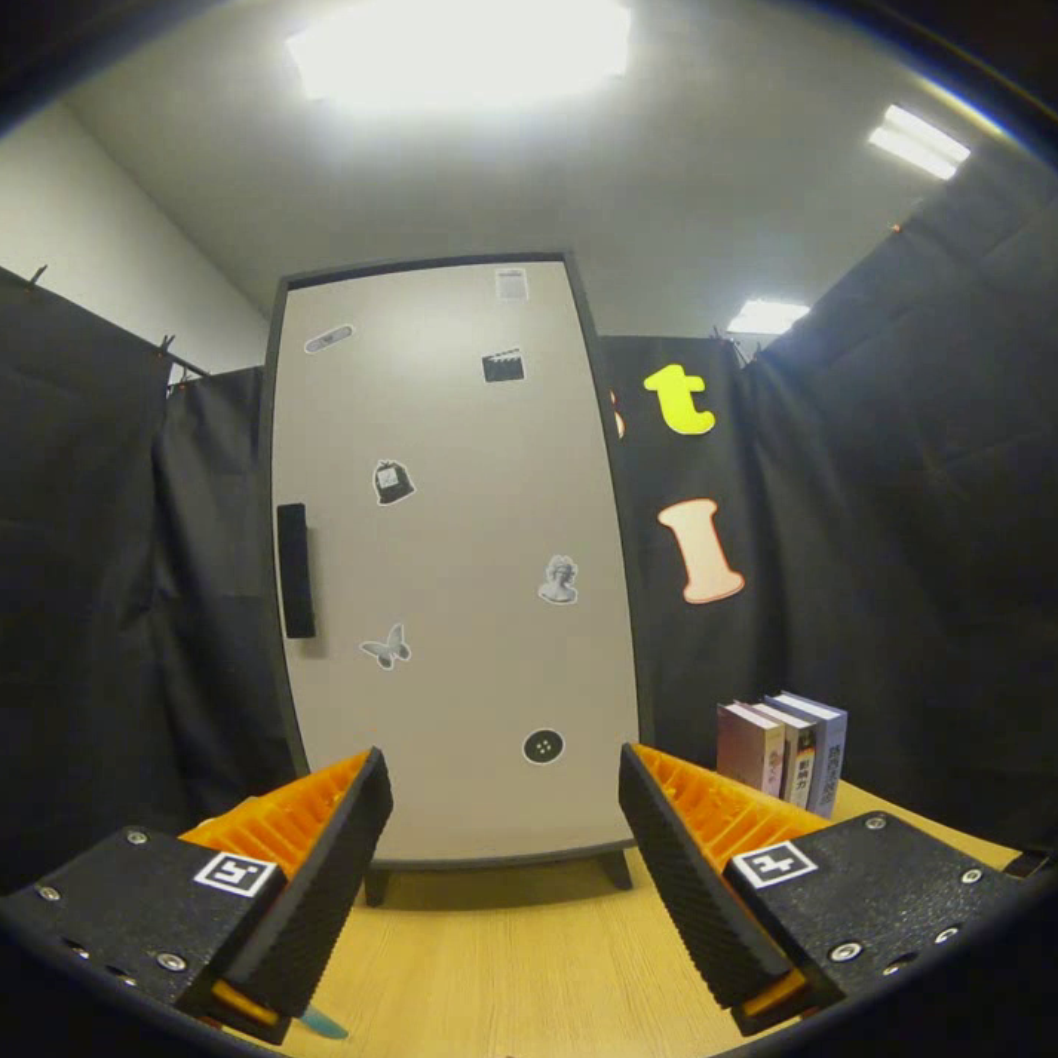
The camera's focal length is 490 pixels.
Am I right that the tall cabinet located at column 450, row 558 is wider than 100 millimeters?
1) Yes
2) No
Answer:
1)
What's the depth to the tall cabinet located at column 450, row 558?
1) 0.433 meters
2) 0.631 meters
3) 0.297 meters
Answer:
1)
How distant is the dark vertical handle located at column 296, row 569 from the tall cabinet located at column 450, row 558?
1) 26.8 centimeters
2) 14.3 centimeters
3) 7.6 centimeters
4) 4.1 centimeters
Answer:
2)
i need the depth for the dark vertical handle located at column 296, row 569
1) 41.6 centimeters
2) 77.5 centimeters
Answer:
1)
